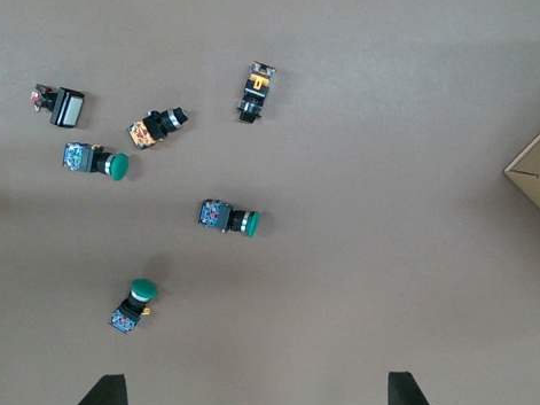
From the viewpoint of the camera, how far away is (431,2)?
57.7 cm

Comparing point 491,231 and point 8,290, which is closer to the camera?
point 491,231

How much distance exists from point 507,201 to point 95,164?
1.885 ft

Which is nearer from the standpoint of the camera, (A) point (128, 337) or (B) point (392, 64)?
(B) point (392, 64)

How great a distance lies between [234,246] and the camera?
2.118 ft

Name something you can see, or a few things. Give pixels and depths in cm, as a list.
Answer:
- green buttons [227, 217]: 61.1 cm

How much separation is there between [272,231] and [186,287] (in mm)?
154

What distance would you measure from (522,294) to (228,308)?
0.437m

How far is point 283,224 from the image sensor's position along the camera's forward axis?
636 mm

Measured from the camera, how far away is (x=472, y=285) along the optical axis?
63.7cm

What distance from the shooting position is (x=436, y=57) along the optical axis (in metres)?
0.588

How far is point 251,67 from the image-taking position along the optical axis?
60.3 cm

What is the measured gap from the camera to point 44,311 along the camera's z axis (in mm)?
678

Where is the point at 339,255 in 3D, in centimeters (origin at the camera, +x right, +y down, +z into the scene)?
(10.2, 7.7, 64.0)

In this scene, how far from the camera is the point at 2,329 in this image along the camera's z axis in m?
0.687

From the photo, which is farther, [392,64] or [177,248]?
[177,248]

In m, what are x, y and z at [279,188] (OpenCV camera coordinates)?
(0.013, -0.019, 0.628)

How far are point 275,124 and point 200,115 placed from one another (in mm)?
104
